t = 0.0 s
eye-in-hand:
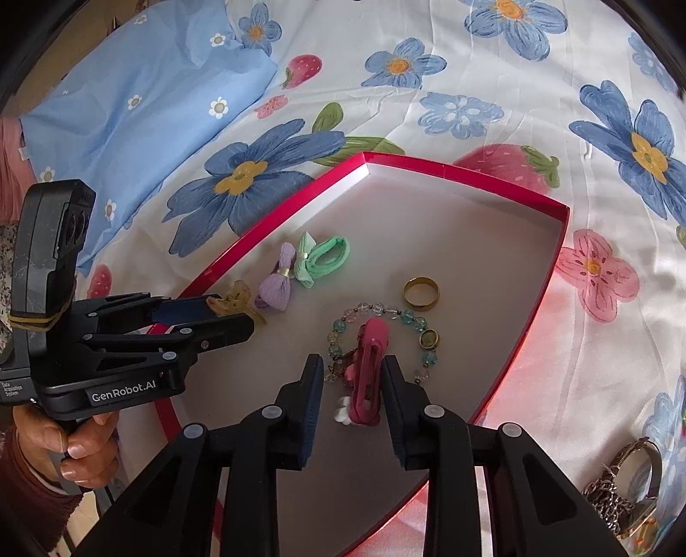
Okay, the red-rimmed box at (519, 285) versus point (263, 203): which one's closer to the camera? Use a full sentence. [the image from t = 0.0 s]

Of the red-rimmed box at (519, 285) and point (263, 203), the one in front from the camera's view is the red-rimmed box at (519, 285).

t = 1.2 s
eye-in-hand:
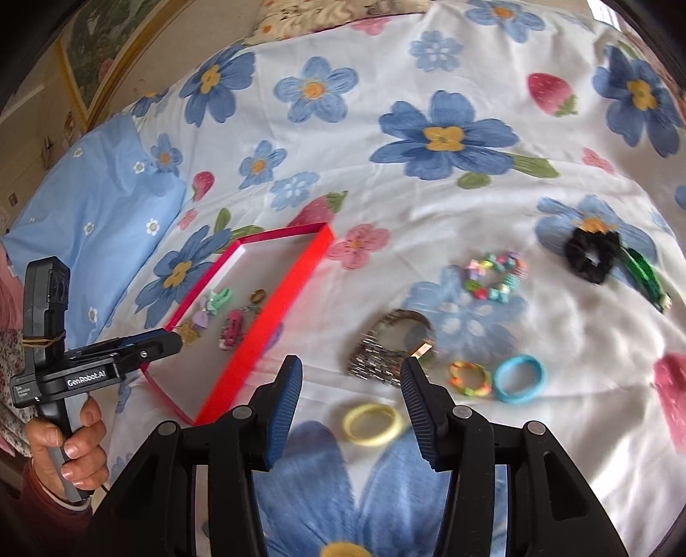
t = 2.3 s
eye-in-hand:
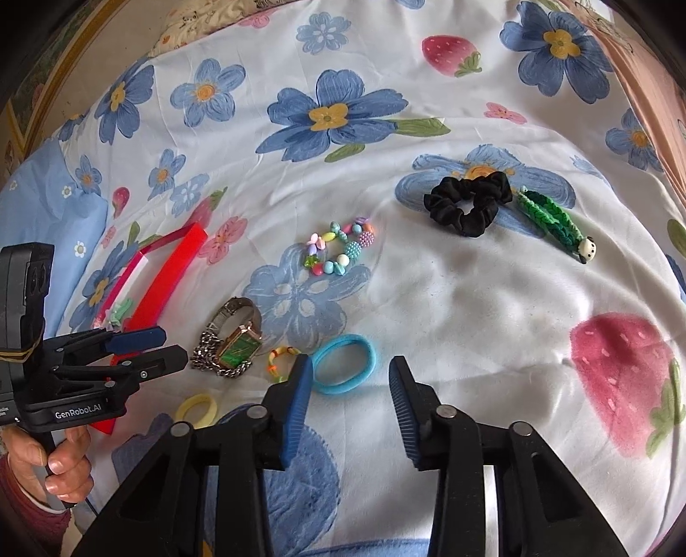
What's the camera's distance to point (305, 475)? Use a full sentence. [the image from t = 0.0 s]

Point (305, 475) appears at a camera distance of 109 mm.

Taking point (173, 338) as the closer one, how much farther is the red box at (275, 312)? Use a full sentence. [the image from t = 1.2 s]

Along the optical axis, the red box at (275, 312) is offset behind point (173, 338) by 85 mm.

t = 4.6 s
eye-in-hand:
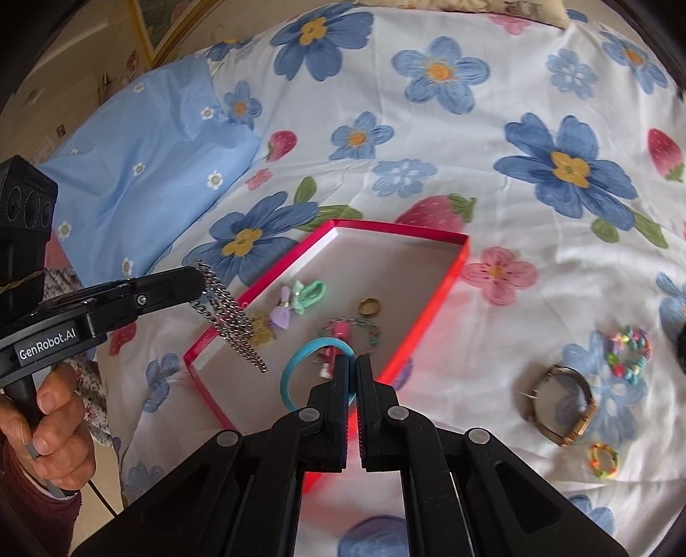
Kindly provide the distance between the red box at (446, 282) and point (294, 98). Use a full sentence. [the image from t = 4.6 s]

The straight-line distance between the red box at (446, 282) and point (294, 98) is 587 mm.

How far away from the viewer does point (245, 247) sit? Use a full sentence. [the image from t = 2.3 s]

Point (245, 247) has a depth from the camera of 263 mm.

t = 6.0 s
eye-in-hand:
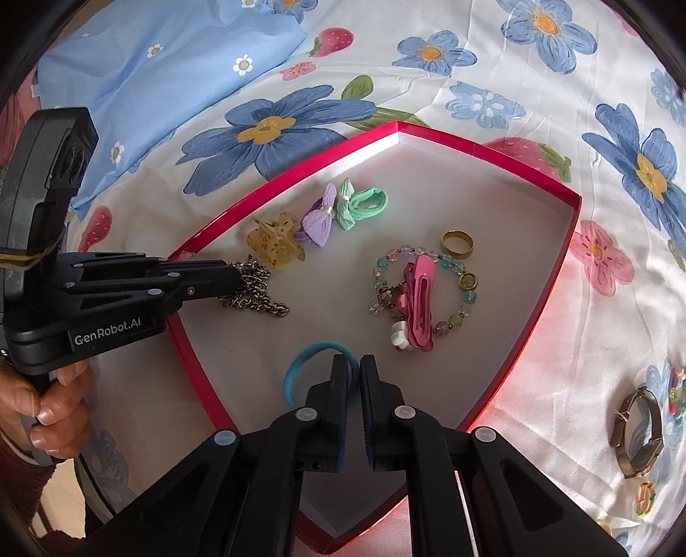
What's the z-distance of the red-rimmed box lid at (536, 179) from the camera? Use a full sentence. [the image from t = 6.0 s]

The red-rimmed box lid at (536, 179) sits 174 mm from the camera.

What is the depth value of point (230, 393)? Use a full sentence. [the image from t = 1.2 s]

The z-distance from the camera to point (230, 393) is 216 mm.

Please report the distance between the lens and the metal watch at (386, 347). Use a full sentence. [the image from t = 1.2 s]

The metal watch at (386, 347) lies at roughly 216 mm from the camera.

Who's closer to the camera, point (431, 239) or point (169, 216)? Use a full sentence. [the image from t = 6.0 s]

Between point (431, 239) and point (169, 216), the one more in the foreground is point (431, 239).

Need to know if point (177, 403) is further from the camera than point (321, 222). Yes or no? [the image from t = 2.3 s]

No.

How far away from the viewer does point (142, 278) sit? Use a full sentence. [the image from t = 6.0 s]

Looking through the camera, point (142, 278) is about 100 mm away.

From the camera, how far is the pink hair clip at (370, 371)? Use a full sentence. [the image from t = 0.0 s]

Judging by eye, the pink hair clip at (370, 371) is 126 mm from the camera.

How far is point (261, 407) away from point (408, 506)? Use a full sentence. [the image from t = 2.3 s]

distance from point (261, 407) to point (408, 506) is roughly 82 mm

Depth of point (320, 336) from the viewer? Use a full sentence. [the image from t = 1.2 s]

Judging by eye, point (320, 336) is 247 mm from the camera.

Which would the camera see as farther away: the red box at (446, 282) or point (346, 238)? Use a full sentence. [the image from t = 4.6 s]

Of the red box at (446, 282) and point (346, 238), the camera is farther from point (346, 238).

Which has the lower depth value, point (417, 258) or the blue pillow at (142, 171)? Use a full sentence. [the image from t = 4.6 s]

Between point (417, 258) and the blue pillow at (142, 171), the one closer to the camera is point (417, 258).

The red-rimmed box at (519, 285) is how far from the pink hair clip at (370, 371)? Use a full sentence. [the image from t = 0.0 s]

The pink hair clip at (370, 371) and the red-rimmed box at (519, 285) sit about 105 mm from each other.

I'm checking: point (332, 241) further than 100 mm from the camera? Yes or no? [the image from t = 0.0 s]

Yes.

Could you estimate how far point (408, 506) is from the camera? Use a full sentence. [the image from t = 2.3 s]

Point (408, 506) sits 89 mm from the camera.

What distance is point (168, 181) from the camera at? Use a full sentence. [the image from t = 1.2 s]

Point (168, 181) sits 649 mm from the camera.

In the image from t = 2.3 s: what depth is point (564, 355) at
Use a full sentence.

The estimated depth of point (564, 355) from the camera is 109 mm.

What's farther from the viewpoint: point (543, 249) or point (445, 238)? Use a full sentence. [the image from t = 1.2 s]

Comparing point (445, 238) and point (543, 249), the more distant object is point (445, 238).

